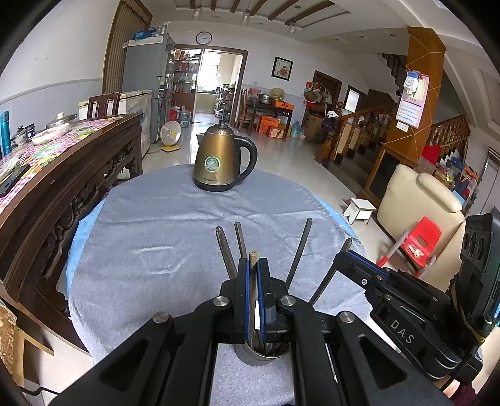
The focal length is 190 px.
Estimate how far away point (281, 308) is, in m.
0.07
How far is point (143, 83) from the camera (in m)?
2.00
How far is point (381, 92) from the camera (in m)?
3.71
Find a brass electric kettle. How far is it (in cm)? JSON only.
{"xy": [217, 164], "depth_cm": 59.5}
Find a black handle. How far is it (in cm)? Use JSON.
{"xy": [242, 141], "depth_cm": 60.4}
